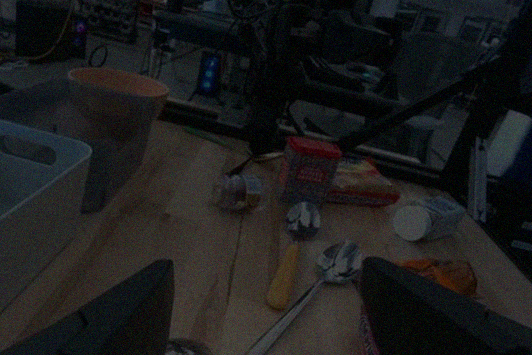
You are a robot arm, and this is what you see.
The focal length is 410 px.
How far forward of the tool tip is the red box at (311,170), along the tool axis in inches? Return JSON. {"value_in": 15.9}
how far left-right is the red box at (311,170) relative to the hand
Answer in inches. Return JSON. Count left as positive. {"left_in": -3.5}
